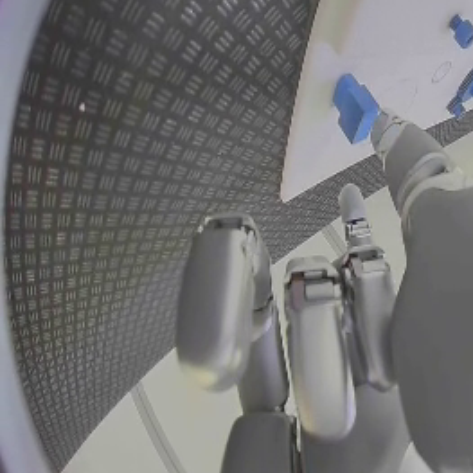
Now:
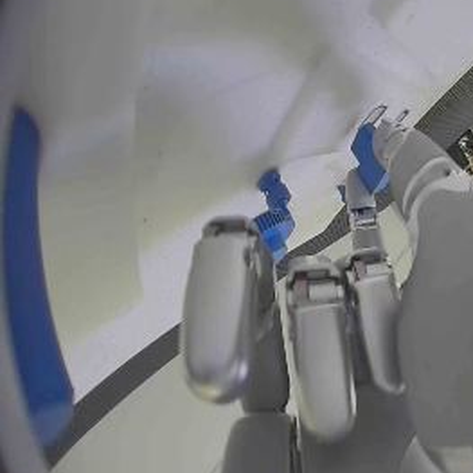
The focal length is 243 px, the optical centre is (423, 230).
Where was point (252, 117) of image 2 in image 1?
out of view
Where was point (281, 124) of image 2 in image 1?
out of view
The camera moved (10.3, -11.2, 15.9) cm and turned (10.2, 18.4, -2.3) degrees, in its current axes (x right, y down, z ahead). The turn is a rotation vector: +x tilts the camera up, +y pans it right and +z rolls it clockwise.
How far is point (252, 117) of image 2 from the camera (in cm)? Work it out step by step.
Same point in image 1: out of view, so can't triangulate
Estimated depth ≈ 7.9 cm
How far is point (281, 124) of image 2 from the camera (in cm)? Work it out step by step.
Same point in image 1: out of view, so can't triangulate
Estimated depth ≈ 9.7 cm
